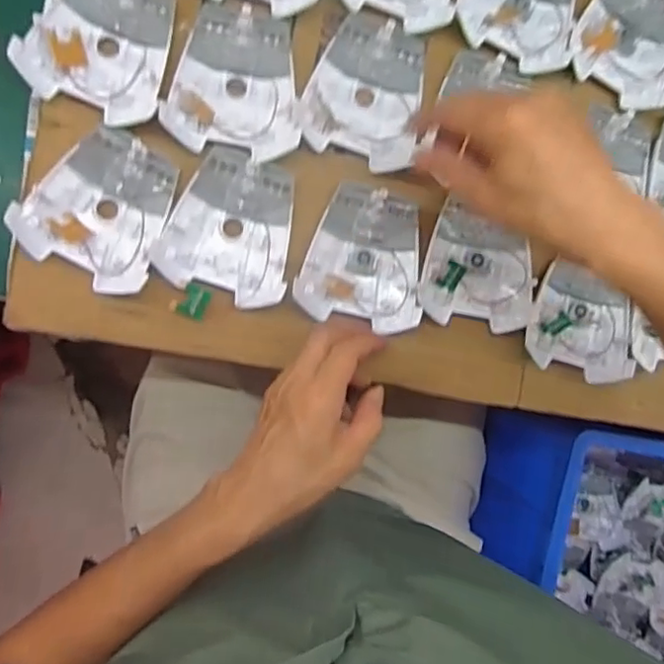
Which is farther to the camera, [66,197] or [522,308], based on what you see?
[522,308]

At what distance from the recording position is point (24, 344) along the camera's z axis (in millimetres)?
1132

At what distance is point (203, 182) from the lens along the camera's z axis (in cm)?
47.9

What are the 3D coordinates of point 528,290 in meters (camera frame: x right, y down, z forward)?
(0.162, -0.035, 0.515)

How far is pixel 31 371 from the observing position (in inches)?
45.17

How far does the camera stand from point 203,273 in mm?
481

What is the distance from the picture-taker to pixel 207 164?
0.48 m

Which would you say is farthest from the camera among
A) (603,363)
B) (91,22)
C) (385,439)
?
(385,439)

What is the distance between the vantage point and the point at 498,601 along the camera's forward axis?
0.39 m

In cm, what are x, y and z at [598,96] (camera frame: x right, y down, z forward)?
(22.8, -20.2, 53.7)

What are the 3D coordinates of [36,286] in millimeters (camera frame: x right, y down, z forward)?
(-222, -34, 470)

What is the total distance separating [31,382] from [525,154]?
105.8 cm

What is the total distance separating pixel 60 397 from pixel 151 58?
2.801 feet

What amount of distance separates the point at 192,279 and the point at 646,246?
31.1 centimetres

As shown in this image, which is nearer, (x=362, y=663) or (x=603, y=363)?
(x=362, y=663)

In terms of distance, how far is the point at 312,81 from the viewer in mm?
479

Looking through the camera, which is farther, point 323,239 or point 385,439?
point 385,439

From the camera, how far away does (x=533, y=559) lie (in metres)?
0.64

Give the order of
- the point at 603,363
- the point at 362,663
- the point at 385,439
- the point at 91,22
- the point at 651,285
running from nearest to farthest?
1. the point at 362,663
2. the point at 651,285
3. the point at 91,22
4. the point at 603,363
5. the point at 385,439

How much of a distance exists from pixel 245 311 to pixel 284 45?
210 millimetres

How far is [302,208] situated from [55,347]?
84.7 centimetres

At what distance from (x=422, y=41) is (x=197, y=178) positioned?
212mm

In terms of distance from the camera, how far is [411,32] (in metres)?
0.50
